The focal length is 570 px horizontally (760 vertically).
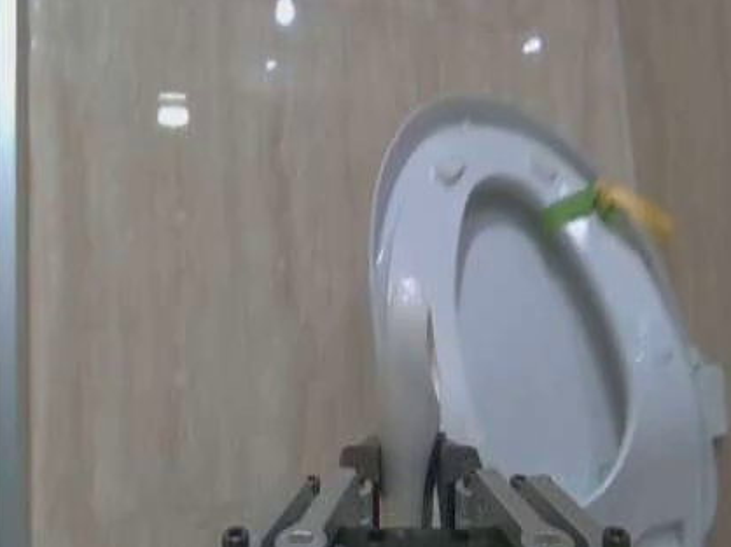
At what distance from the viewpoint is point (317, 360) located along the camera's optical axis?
88.0cm

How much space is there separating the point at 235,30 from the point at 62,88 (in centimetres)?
26.7

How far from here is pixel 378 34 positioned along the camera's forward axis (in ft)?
3.322

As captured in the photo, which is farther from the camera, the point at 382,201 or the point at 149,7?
the point at 149,7

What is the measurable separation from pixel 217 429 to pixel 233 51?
45.3 centimetres

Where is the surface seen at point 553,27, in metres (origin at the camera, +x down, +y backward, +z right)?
(-0.370, -1.124, 0.374)

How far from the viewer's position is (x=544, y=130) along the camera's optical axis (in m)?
0.760

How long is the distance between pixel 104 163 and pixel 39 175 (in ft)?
0.279

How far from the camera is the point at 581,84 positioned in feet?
3.668

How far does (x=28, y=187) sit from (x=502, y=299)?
666 mm

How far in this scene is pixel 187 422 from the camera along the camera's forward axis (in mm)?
812

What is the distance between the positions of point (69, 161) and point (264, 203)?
281mm

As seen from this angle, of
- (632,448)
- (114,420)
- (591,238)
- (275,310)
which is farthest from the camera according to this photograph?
(275,310)

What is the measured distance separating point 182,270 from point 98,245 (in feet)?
0.384

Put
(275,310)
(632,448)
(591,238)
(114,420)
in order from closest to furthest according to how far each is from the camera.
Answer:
(632,448), (591,238), (114,420), (275,310)

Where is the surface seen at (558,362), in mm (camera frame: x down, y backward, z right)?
(82, -686, 236)

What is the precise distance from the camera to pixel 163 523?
0.777 metres

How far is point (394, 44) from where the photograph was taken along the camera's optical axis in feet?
3.341

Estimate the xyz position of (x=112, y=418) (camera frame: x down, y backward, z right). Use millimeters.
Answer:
(149, -788, -347)

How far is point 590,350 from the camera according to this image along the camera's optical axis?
2.251 feet

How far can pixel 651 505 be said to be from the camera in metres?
0.582

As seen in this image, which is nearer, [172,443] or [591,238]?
[591,238]

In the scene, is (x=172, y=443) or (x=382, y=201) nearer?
(x=382, y=201)
